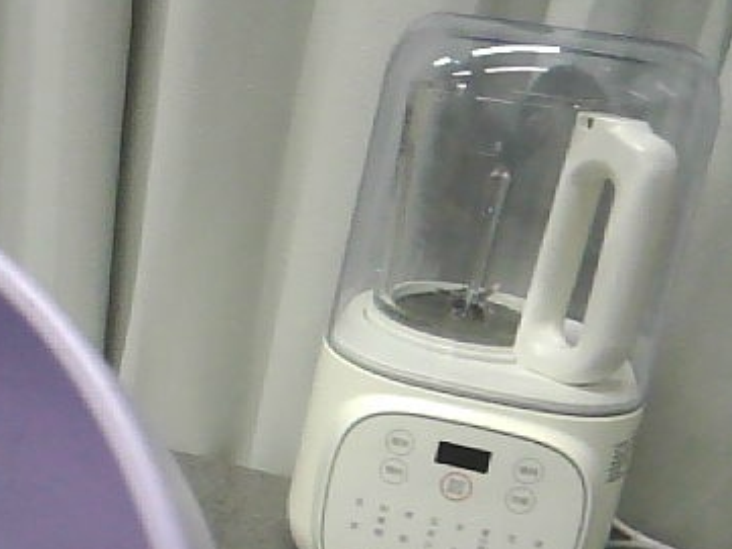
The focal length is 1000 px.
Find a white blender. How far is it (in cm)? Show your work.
Location: (540, 157)
Endpoints: (339, 284), (652, 357)
Apparent size = sqrt((652 - 339)^2 + (357 - 284)^2) = 321 px
Actual size: about 20.3 cm
Distance from the camera = focal length * actual size / apparent size = 1000 * 20.3 / 321 = 63.2 cm
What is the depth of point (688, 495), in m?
0.757
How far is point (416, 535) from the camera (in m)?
0.605
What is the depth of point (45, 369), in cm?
13.7
